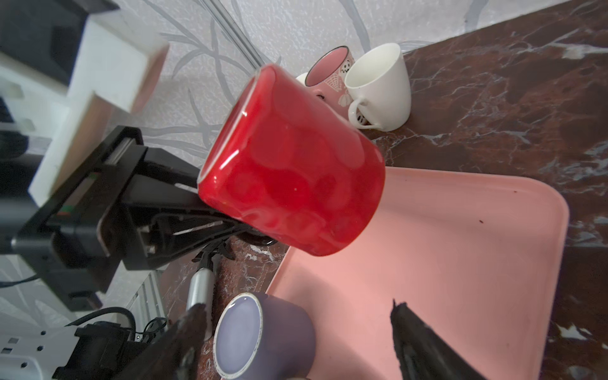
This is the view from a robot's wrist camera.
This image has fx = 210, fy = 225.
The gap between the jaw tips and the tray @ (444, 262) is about 20 centimeters.
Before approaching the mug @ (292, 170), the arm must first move 0 centimeters to the left and 5 centimeters up.
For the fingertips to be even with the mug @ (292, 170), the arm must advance 3 centimeters.
